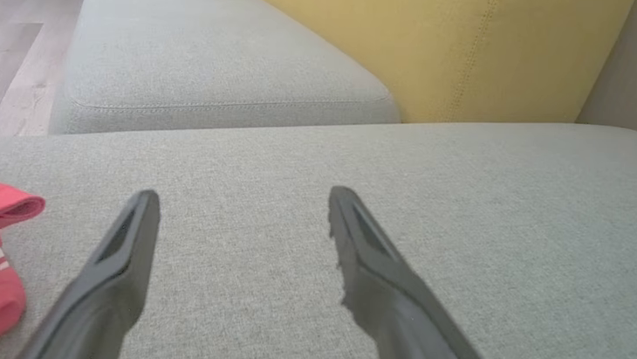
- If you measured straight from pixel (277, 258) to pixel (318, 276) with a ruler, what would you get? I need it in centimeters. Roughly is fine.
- Approx. 3 cm
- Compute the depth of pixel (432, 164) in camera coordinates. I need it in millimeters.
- Approx. 432 mm
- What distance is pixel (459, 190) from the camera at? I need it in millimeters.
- Approx. 390 mm
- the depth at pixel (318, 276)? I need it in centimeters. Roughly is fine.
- Approx. 27 cm
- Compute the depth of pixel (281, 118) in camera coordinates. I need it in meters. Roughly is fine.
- Approx. 0.64 m
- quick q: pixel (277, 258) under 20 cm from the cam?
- No
